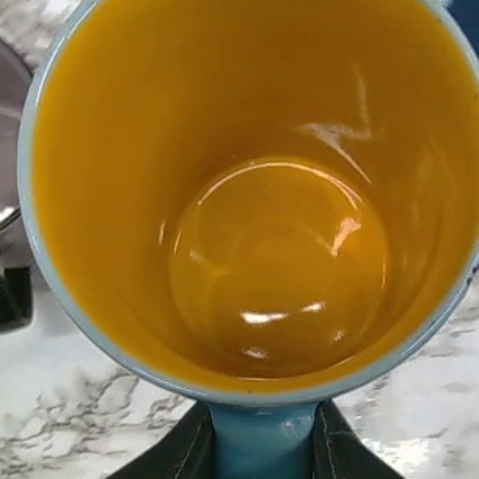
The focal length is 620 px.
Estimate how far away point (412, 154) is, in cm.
13.1
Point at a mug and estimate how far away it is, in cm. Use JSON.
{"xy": [261, 132], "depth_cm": 15.0}
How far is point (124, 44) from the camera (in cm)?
11.5
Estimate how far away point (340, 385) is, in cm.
10.3
